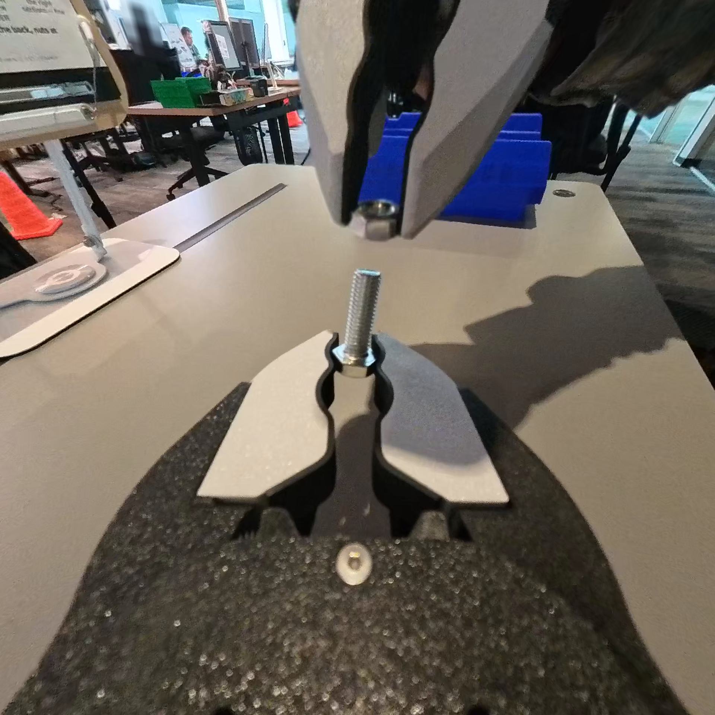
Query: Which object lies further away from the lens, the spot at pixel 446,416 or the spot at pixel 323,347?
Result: The more distant is the spot at pixel 323,347.
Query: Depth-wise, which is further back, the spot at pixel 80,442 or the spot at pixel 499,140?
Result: Probably the spot at pixel 499,140.
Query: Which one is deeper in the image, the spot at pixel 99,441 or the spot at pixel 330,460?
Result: The spot at pixel 99,441 lies farther out.
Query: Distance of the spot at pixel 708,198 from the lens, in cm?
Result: It's 233.8 centimetres away.
